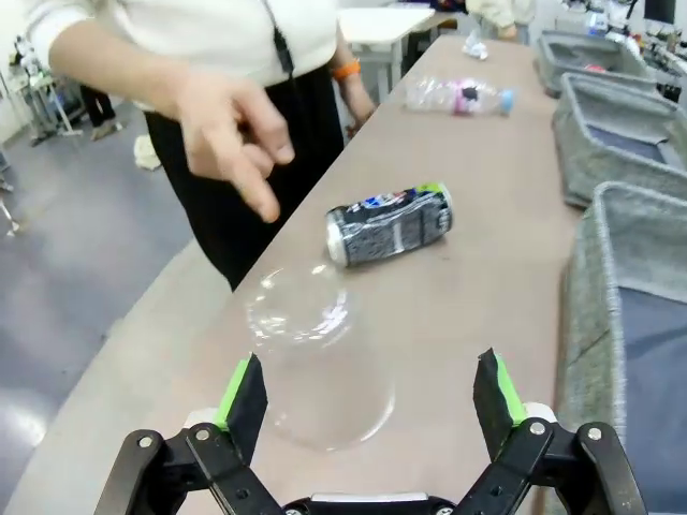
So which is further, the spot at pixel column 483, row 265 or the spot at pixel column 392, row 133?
spot at pixel column 392, row 133
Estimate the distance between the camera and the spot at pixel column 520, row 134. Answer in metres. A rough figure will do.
0.51
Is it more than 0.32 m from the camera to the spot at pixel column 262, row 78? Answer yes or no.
Yes.
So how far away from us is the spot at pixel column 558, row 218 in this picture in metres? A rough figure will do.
0.37
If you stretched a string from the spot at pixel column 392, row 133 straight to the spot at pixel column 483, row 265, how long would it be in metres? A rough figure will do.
0.27
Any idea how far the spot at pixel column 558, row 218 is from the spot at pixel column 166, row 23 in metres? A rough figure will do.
0.51
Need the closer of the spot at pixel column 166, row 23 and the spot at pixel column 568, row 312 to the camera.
spot at pixel column 568, row 312
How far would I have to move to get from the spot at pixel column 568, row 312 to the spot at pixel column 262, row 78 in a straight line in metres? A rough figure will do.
0.45
